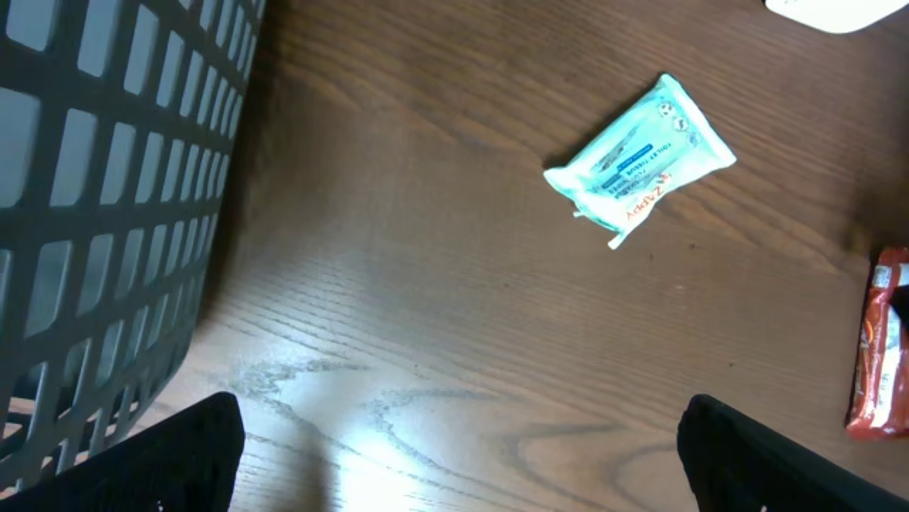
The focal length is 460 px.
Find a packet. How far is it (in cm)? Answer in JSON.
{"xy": [661, 148], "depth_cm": 34.1}
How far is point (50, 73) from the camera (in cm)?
10.7
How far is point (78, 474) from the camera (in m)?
0.063
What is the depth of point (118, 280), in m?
0.168
